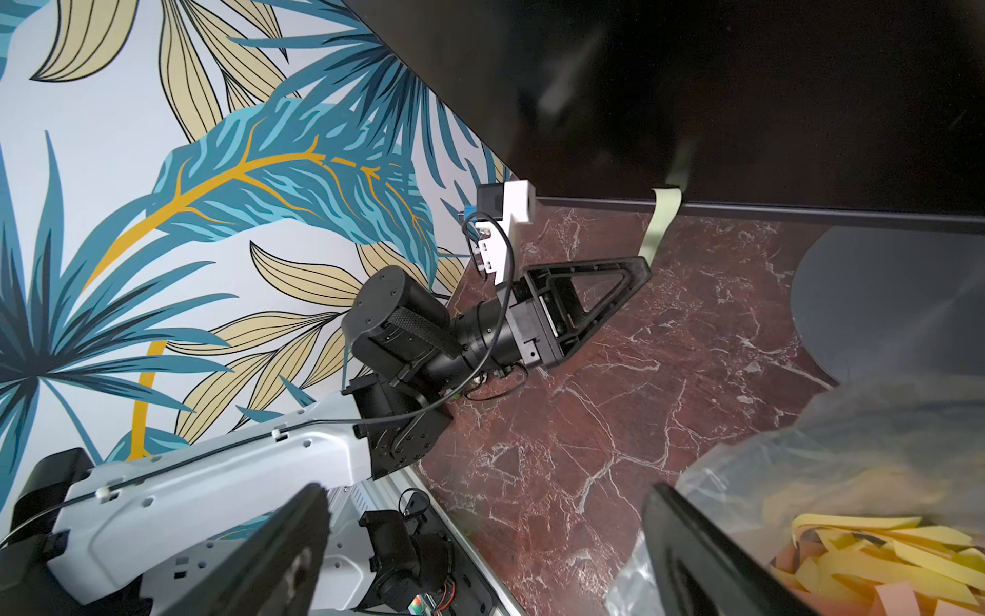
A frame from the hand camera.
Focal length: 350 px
> what correction lines the end effector up with the pale yellow sticky note seen at [668, 195]? horizontal and vertical
(A) left by 138 mm; down by 38 mm (B) right by 138 mm; up by 38 mm (C) left by 138 mm; up by 38 mm (D) right by 138 mm; down by 38 mm
B
> What depth does the camera see the pale yellow sticky note seen at [668, 195] at?
(A) 263 mm (B) 402 mm
A
